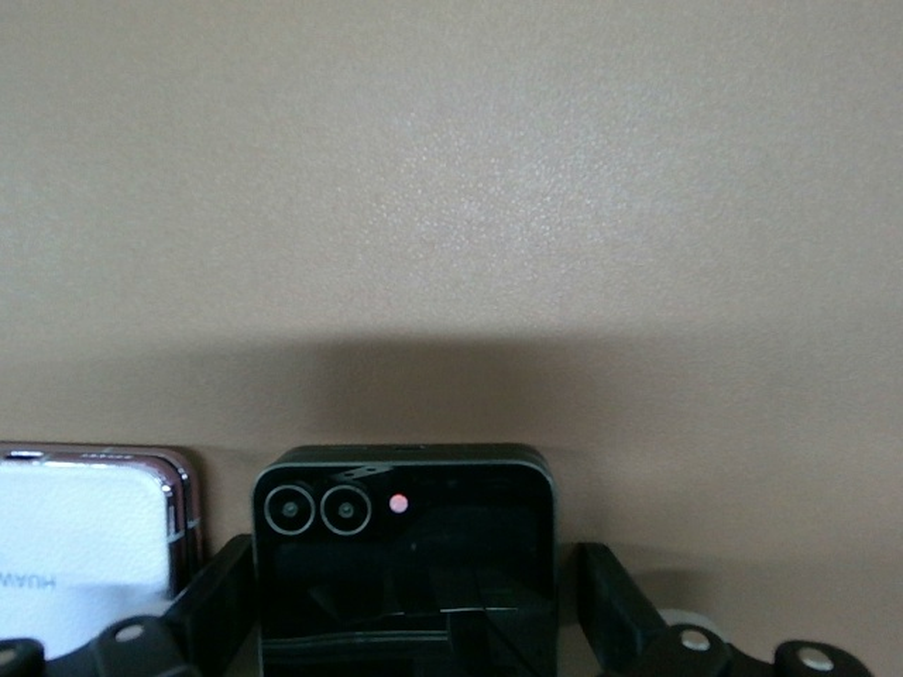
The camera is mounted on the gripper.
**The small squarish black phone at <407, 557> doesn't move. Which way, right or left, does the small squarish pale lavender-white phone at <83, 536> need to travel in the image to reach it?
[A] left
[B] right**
B

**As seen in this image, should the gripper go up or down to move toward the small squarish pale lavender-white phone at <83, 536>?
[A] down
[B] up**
B

